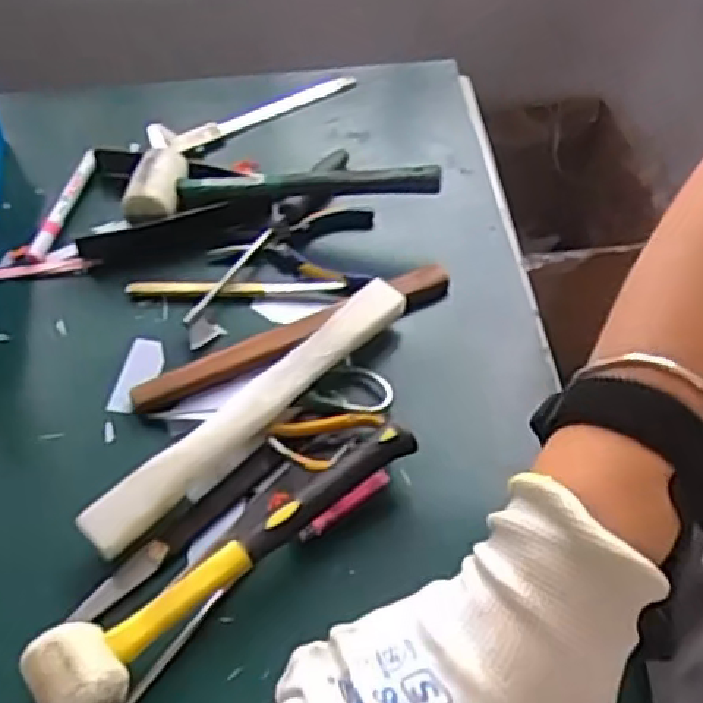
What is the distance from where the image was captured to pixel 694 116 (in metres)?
1.506

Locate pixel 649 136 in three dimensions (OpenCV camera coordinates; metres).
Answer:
(0.524, -0.378, 1.519)

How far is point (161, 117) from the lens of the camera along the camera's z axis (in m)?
0.953

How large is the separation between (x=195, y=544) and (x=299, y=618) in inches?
3.57

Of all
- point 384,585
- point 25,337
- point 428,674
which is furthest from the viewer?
point 25,337

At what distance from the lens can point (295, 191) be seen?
2.494 feet

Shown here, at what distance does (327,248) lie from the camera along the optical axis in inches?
31.42

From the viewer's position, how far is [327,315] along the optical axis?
2.329ft

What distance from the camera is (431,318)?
0.762 m

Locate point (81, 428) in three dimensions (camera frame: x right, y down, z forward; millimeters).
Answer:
(-212, 60, 666)

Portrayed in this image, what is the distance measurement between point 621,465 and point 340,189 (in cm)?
51.5

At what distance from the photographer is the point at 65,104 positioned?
914mm

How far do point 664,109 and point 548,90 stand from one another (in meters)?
0.281

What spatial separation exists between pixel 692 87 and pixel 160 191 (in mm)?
1101

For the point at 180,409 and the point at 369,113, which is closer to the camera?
the point at 180,409

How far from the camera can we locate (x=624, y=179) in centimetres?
156.7

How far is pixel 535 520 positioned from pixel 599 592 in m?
0.029

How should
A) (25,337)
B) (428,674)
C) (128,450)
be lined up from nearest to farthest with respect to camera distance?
(428,674)
(128,450)
(25,337)

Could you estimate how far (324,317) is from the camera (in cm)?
71.0

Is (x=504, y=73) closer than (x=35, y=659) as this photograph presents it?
No

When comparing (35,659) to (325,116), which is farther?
(325,116)

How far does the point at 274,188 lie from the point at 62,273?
0.683 feet

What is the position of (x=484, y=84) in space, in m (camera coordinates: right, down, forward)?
(0.257, -0.519, 1.656)
